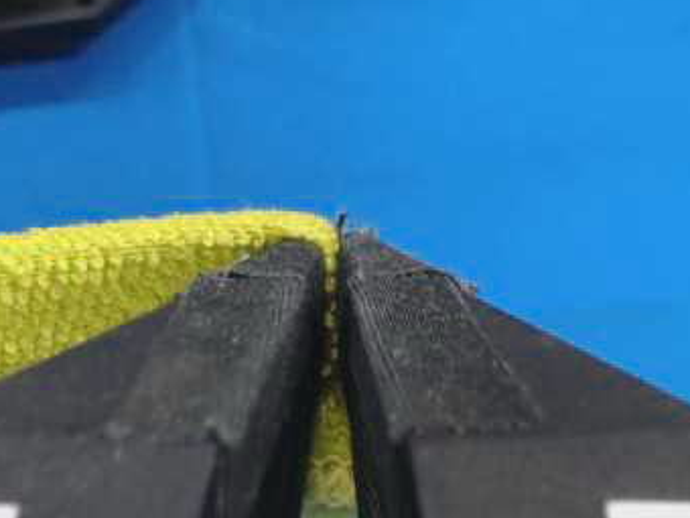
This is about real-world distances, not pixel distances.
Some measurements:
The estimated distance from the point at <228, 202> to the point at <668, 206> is 12.0 centimetres.
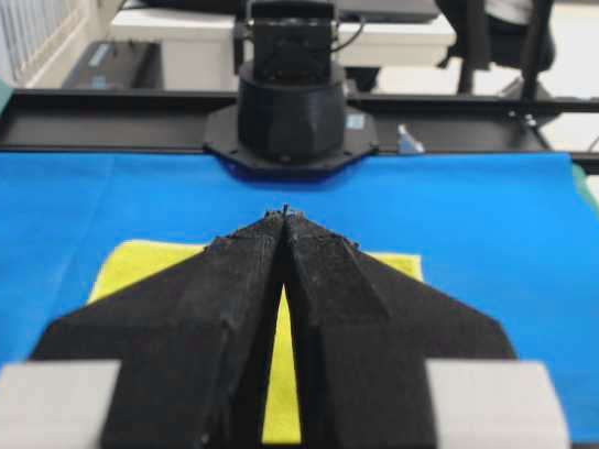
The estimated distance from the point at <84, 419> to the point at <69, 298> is 55.1 centimetres.
